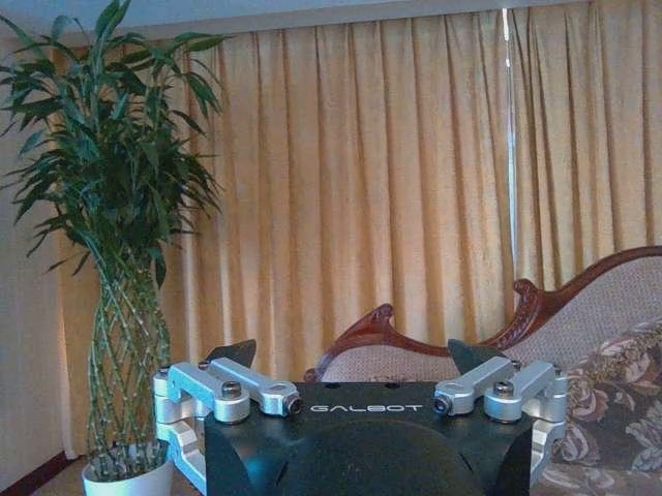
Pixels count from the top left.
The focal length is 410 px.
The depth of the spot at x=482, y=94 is 2.13 metres.
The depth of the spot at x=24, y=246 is 2.04 metres.
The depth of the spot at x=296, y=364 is 2.23 metres.
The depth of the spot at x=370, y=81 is 2.17 metres.
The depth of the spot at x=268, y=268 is 2.22 metres.
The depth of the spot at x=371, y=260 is 2.18 metres.
